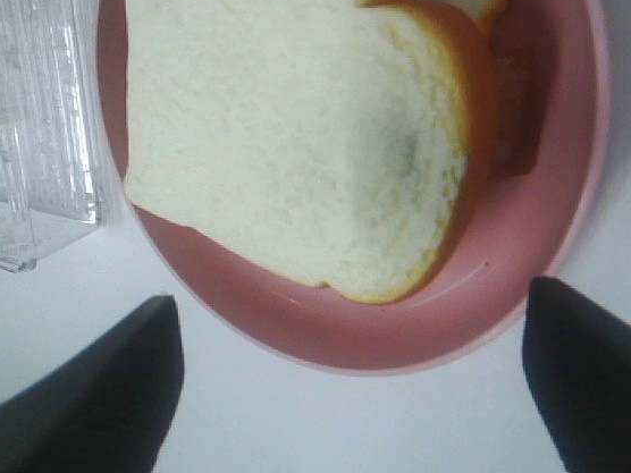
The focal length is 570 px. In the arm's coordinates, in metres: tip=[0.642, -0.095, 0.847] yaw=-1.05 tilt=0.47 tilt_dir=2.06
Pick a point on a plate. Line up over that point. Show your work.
Plate: pixel (519, 235)
Where the gripper would land: (417, 235)
Offset right in the image ~ 0.023 m
Offset up in the image ~ -0.013 m
Image right, in the arm's axes = (cos(yaw), sin(yaw)) = (cos(-1.05), sin(-1.05)) = (0.498, -0.867)
Image up, in the arm's axes = (-sin(yaw), cos(yaw)) = (0.867, 0.498)
Move = offset right * image right + offset up * image up = 0.023 * (0.498, -0.867) + (-0.013) * (0.867, 0.498) = (0.000, -0.026) m
Target = tip + move = (0.642, -0.095) + (0.000, -0.026) = (0.642, -0.121) m
Distance to move = sqrt(0.000**2 + (-0.026)**2) = 0.026 m
Already lined up (within 0.02 m)? 0.026 >= 0.02, so no
